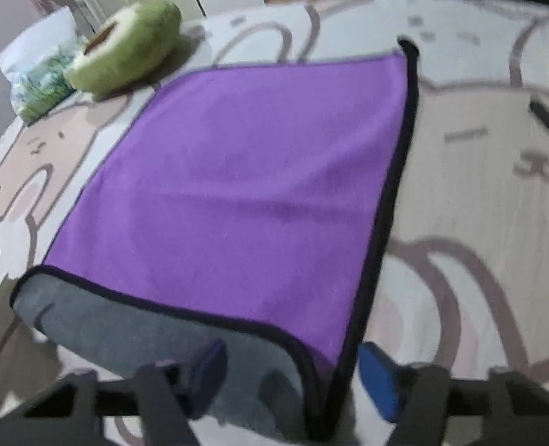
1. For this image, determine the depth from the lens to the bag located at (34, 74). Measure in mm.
545 millimeters
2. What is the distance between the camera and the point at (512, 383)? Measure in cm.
7.3 centimeters
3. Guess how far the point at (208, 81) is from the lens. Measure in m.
0.395 meters
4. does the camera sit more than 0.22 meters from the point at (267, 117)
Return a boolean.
True
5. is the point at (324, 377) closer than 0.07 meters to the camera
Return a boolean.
False
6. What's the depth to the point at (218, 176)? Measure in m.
0.292 meters
